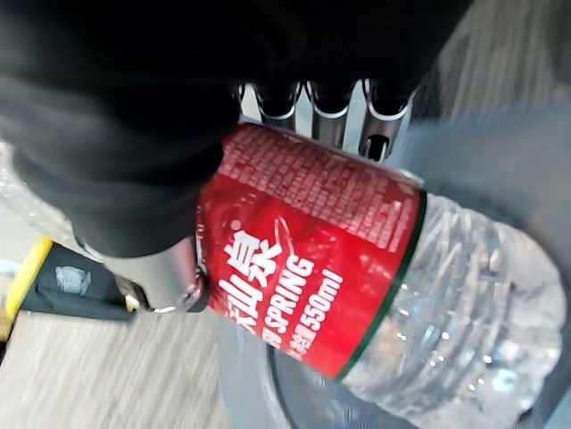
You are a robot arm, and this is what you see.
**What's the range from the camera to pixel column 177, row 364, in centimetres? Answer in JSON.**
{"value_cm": 76.2}

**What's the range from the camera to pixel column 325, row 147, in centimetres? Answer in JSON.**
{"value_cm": 9.9}

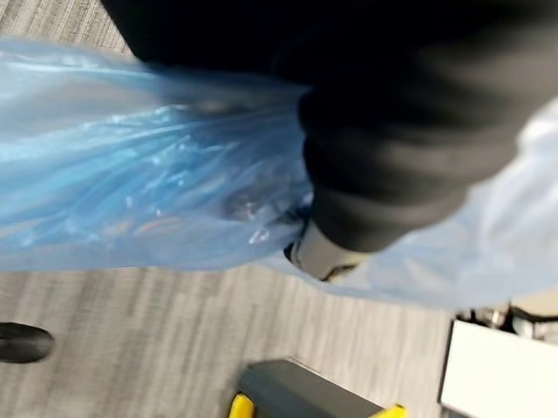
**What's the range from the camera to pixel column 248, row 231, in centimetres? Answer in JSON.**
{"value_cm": 9.6}

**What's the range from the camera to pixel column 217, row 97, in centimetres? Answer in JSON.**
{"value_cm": 9.7}

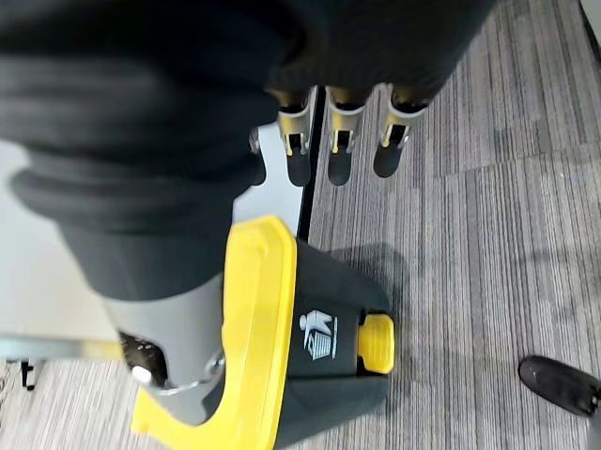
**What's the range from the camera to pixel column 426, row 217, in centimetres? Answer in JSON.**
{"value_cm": 70.0}

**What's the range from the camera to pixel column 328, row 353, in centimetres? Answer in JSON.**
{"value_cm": 45.0}

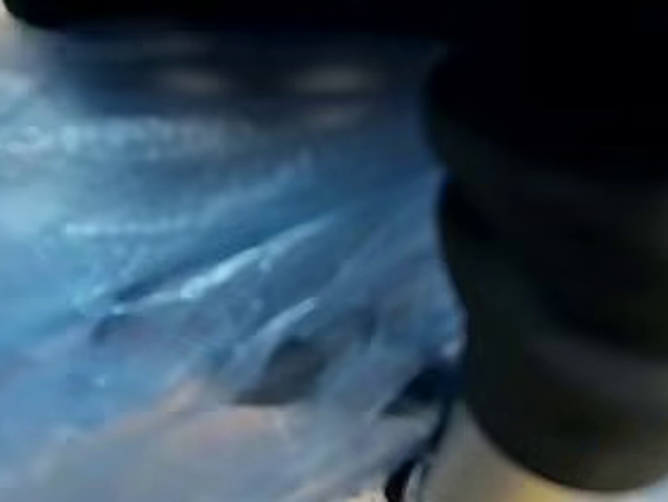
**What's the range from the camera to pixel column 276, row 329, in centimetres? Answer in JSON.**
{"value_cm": 9.9}

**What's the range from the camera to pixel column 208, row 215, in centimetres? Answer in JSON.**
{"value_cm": 9.3}

